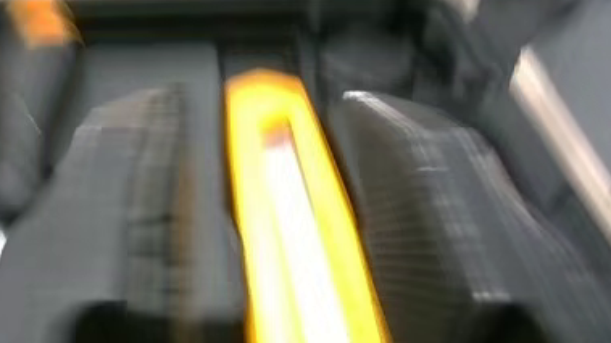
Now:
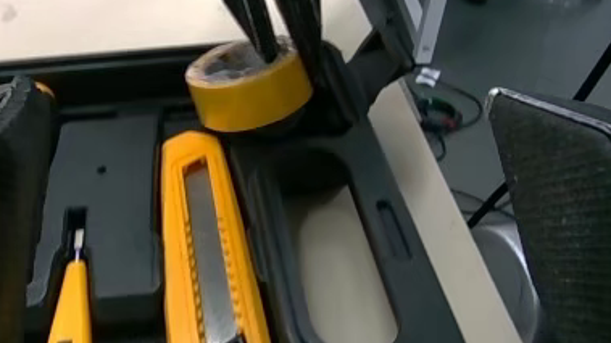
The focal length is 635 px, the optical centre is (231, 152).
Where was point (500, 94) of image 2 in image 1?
on the gripper
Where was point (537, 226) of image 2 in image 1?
on the gripper
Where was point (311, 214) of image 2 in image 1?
hidden
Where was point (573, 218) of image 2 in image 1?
on the gripper
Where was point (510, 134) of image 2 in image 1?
on the gripper
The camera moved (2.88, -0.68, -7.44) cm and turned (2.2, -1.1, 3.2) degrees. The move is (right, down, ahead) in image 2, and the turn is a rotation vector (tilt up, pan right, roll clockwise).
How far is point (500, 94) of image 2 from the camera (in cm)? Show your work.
In image 1: it moves with the camera, so can't triangulate
Depth by eye: about 9.8 cm
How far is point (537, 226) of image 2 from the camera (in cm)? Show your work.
In image 1: it moves with the camera, so can't triangulate
Depth by eye: about 8.7 cm
